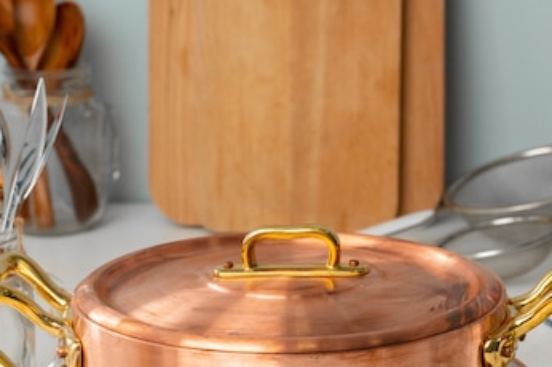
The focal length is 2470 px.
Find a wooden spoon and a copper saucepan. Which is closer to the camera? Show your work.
Wooden spoon: pixel (64, 147), depth: about 185.6 cm
Copper saucepan: pixel (286, 342), depth: about 125.8 cm
Comparison: 125.8 < 185.6
Answer: copper saucepan
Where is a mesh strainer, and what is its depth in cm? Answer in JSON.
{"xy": [520, 205], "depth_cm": 186.4}
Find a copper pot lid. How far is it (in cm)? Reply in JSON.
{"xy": [289, 294], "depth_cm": 130.6}
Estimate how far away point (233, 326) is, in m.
1.28
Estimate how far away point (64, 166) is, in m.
1.86
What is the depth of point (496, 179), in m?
1.89
